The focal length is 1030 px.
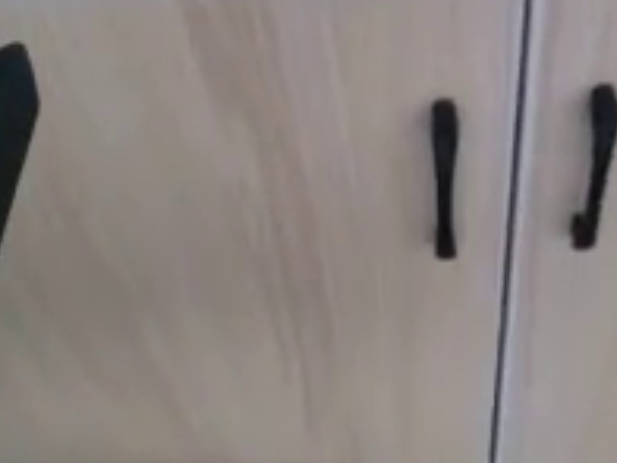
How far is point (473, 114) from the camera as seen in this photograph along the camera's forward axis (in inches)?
19.98

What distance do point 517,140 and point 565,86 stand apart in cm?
4.3

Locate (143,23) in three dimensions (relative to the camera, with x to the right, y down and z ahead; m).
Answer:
(-0.073, -0.092, 0.453)

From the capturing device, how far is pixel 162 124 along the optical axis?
0.52m

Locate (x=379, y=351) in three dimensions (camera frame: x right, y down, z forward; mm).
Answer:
(47, 78, 696)

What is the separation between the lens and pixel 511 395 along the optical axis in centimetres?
76.8

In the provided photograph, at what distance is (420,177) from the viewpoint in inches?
21.55

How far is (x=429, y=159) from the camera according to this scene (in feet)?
1.75

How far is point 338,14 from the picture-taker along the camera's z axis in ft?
1.47

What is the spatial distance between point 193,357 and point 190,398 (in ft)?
0.21

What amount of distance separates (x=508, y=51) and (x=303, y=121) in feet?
0.36

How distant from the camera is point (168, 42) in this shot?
464 mm

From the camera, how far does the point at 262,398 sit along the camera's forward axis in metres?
0.76

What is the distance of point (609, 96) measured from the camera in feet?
1.58

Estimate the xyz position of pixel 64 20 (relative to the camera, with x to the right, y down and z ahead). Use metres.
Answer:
(-0.107, -0.093, 0.451)

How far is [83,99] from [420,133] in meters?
0.17
